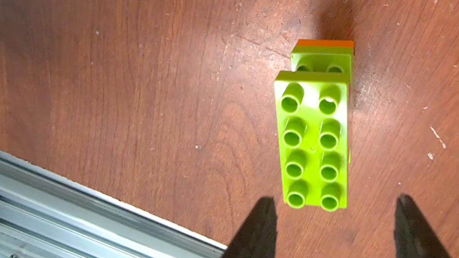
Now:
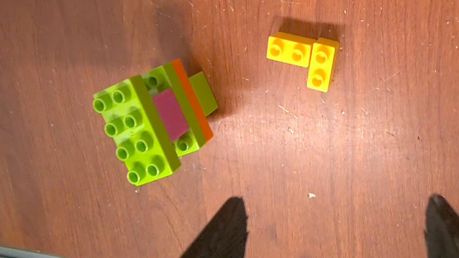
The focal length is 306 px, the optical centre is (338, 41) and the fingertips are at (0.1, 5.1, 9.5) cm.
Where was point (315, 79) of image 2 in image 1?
out of view
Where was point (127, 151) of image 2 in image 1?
[301, 168]
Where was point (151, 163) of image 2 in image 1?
[331, 194]
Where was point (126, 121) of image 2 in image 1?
[323, 138]
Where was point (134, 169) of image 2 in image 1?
[299, 190]
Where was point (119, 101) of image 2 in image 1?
[324, 111]
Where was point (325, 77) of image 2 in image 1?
out of view
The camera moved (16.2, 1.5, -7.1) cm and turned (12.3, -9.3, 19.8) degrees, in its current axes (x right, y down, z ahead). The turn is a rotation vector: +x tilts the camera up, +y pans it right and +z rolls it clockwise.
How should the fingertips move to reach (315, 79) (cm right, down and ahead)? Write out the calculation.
Match in image 1: out of view, so can't triangulate
Depth by eye: about 21.6 cm
Right of the camera: about -1.6 cm
Down from the camera: about 2.5 cm
From the fingertips = (right, down, depth) - fingertips = (-1.6, 2.5, 21.6) - (0.1, 5.1, 9.5) = (-1.7, -2.6, 12.1) cm
Between the fingers? no
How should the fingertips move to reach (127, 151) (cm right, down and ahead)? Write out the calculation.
Match in image 1: (301, 168)
Lens distortion: small
Corrected for the turn = (301, 168) rotated by (-12.3, 9.3, -19.8) degrees = (412, 251)
Parallax in x = 412 - 127 = 285 px
Pixels from centre = 412 - 338 = 74 px
Depth = (focal length * move right - pixels from centre * move ahead) / parallax = (306 * 16.2 - 74 * (-7.1)) / 285 = (4957.2 - (-525.4)) / 285 = 5482.6 / 285 = 19.2 cm
Right of the camera: about -13.2 cm
Down from the camera: about 6.5 cm
From the fingertips = (right, down, depth) - fingertips = (-13.2, 6.5, 19.2) - (0.1, 5.1, 9.5) = (-13.3, 1.4, 9.7) cm
Between the fingers? no
